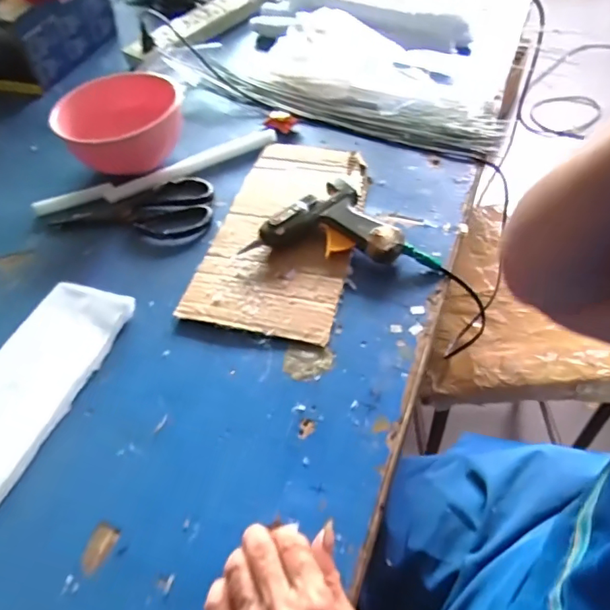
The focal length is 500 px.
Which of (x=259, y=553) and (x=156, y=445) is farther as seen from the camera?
(x=156, y=445)

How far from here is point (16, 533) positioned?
1.181 feet

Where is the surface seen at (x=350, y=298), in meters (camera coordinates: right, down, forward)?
(0.043, -0.006, 0.464)

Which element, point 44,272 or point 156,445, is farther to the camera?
point 44,272

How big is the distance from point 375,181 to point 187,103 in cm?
30.0

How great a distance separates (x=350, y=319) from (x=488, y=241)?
42.2cm

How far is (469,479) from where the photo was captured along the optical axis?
15.84 inches

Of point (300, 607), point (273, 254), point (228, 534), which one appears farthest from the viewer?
point (273, 254)

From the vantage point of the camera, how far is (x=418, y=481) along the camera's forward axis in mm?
415

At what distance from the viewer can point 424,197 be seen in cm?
54.6

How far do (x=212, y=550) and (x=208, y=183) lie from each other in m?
0.400

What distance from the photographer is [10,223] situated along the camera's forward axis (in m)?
0.576

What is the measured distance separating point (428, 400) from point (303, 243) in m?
0.309

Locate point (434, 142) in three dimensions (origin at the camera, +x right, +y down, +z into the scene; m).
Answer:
(0.154, -0.193, 0.596)

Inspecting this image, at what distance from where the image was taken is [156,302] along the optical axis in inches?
19.06

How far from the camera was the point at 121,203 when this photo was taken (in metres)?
0.577

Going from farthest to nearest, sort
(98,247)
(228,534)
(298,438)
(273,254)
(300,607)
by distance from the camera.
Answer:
1. (98,247)
2. (273,254)
3. (298,438)
4. (228,534)
5. (300,607)

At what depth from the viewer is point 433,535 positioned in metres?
0.379

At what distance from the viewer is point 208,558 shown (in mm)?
339

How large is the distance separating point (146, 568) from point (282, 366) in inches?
7.00

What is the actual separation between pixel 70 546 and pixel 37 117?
62.5cm

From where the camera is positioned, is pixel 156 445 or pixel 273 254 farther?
pixel 273 254

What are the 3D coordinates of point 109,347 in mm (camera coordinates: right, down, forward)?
(-177, 38, 451)
